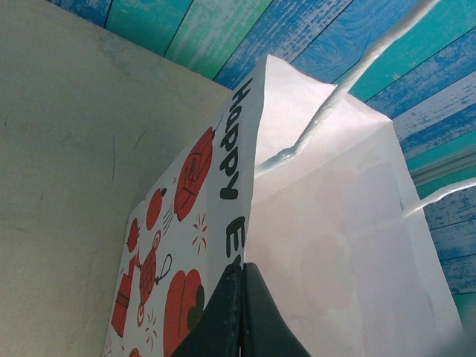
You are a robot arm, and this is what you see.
> Relative to where the hand is now, is the paper bag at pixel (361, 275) left or right?
Right, judging by the image.
> How much farther forward along the gripper's axis is the paper bag than the fingertips?
2.5 inches ahead.
